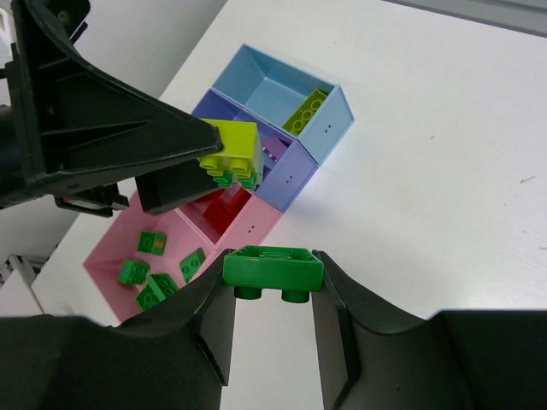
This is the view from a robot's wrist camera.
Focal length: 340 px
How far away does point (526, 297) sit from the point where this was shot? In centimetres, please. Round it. Estimated at 30 centimetres.
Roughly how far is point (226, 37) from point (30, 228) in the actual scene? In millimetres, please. About 528 millimetres apart.
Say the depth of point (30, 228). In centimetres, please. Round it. That's 66 centimetres.
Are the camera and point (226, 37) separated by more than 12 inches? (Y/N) Y
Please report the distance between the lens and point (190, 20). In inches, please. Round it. It's 26 inches away.
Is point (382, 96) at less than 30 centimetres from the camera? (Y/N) N
